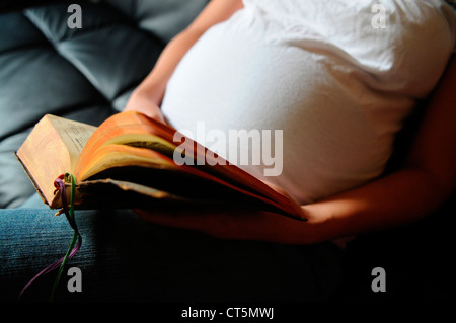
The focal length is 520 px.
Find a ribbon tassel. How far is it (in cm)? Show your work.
Location: (75, 237)
Edge pixels: (50, 300), (73, 176)
Size in pixels = √((73 − 50)² + (300 − 176)²) = 126 px
True size ≈ 11.4 cm
Distance from the camera = focal length × true size / size in pixels = 520 × 11.4 / 126 = 47.0 cm
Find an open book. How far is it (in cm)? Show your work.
Location: (138, 166)
Edge pixels: (20, 148), (298, 205)
Size in pixels = √((298 − 20)² + (205 − 148)²) = 284 px
True size ≈ 24.0 cm
Distance from the camera = focal length × true size / size in pixels = 520 × 24.0 / 284 = 43.9 cm
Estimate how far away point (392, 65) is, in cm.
55.7
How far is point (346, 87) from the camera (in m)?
0.566
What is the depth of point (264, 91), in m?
0.563
